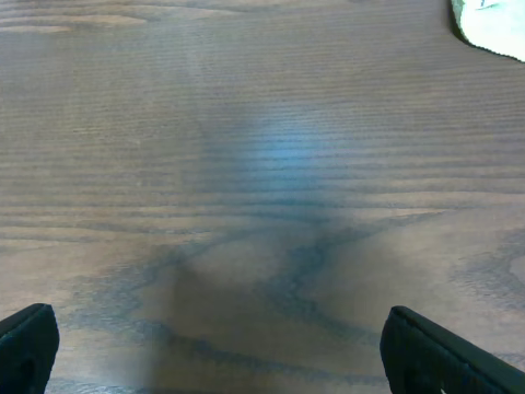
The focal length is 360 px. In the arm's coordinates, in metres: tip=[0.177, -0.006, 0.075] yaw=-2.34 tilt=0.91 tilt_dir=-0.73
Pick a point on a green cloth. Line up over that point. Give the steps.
Green cloth: pixel (513, 27)
Going straight down, the gripper lands at: (222, 345)
Gap right in the image ≈ 0.210 m
Gap up in the image ≈ 0.210 m
Image right, in the arm's axes = (cos(yaw), sin(yaw)) = (cos(-2.34), sin(-2.34)) = (-0.696, -0.718)
Image up, in the arm's axes = (-sin(yaw), cos(yaw)) = (0.718, -0.696)
Move = gap right · image right + gap up · image up = 0.210 · (-0.696, -0.718) + 0.210 · (0.718, -0.696) = (0.005, -0.297) m
Goal = tip + move = (0.177, -0.006) + (0.005, -0.297) = (0.182, -0.303) m
Length of the move = √(0.005² + (-0.297)²) = 0.297 m
Lined up before the move (within 0.02 m)? 0.297 ≥ 0.02, so no
